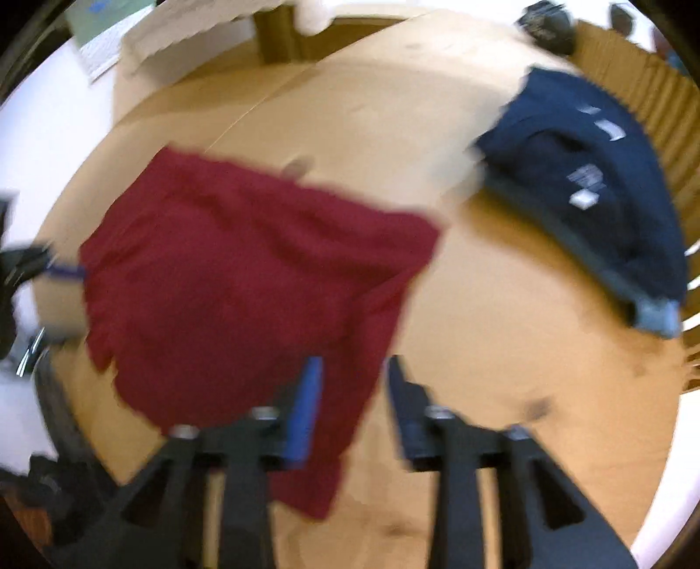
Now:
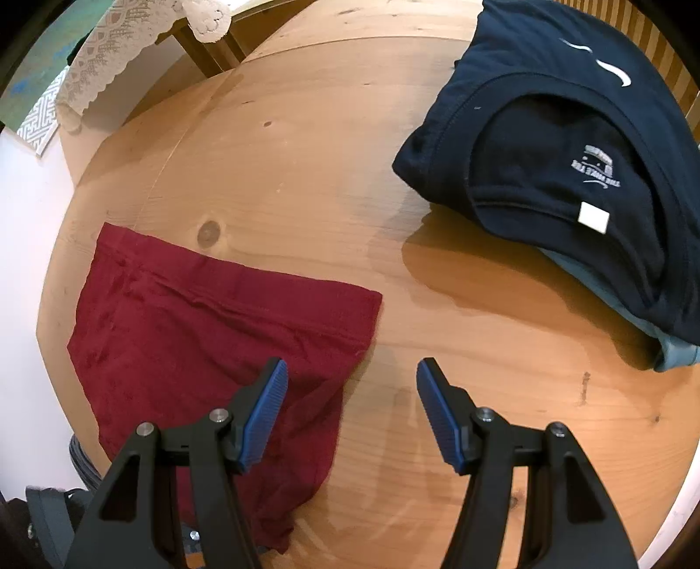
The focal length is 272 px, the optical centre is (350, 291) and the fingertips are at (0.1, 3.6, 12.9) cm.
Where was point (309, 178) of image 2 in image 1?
[388, 149]
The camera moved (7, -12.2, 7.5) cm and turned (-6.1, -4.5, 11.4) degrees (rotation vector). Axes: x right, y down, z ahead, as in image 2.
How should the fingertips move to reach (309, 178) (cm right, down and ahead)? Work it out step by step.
In image 1: (388, 149)
Lens distortion: too large to triangulate
Estimated depth ≈ 21.0 cm
Right of the camera ≈ -3.4 cm
Down from the camera ≈ -9.3 cm
From the fingertips = (right, down, depth) − fingertips = (-3.4, -9.3, 21.0) − (0.1, 3.6, 12.9) = (-3.5, -12.9, 8.1) cm
Would closing now pinch that exact spot? no
